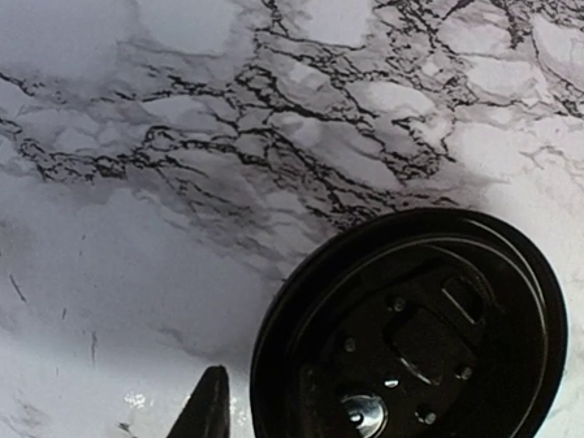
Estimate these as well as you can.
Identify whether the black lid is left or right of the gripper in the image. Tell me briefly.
Confirmed: right.
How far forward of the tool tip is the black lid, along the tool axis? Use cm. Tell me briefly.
Something like 1.1 cm.
